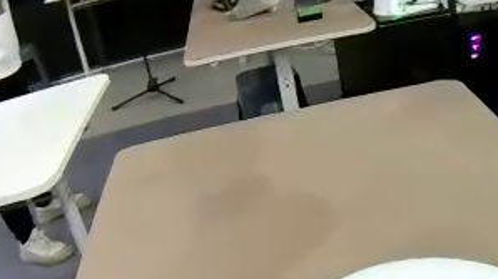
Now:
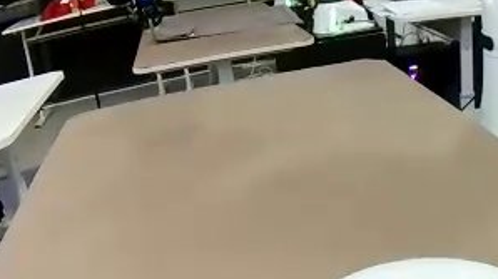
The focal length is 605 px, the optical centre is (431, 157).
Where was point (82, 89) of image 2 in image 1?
[131, 52]
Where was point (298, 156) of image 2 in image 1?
[382, 244]
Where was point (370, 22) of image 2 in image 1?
[434, 3]
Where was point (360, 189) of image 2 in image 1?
out of view
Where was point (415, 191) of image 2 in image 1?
out of view
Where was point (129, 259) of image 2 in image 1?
out of view
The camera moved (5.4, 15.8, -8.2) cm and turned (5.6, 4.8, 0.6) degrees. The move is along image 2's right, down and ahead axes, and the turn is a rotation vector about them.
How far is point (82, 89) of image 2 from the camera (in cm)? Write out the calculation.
Match in image 1: (131, 52)
Lens distortion: too large to triangulate
Depth by eye ≈ 412.9 cm
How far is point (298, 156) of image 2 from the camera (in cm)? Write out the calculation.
Match in image 1: (382, 244)
Lens distortion: small
Without the rotation = (382, 244) rotated by (-5.6, -4.8, -0.6) degrees = (330, 307)
Shift in y = 307 - 156 = 151 px
Pixels from centre = 307 - 157 = 150 px
Depth = (focal length * move down - pixels from centre * move ahead) / shift = (605 * 15.8 - 150 * (-8.2)) / 151 = (9559 - (-1230)) / 151 = 10789 / 151 = 71.5 cm
